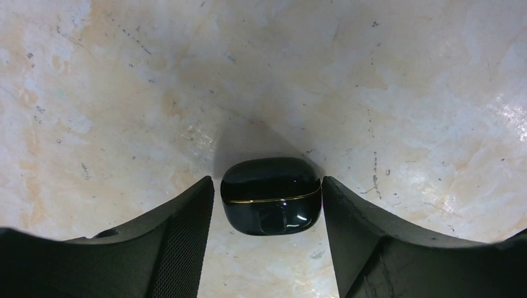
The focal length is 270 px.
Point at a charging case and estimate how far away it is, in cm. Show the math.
Location: (271, 196)
Opposite edges: (221, 196), (322, 196)
Size in the image = 322 - 221 = 101 px
True size ≈ 5.3 cm
Depth = focal length · true size / size in the image = 270 · 5.3 / 101 = 14.2 cm
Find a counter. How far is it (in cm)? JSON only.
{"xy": [125, 93], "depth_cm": 13.8}
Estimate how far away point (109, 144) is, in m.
0.15
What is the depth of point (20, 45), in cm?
13.0
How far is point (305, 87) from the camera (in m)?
0.13
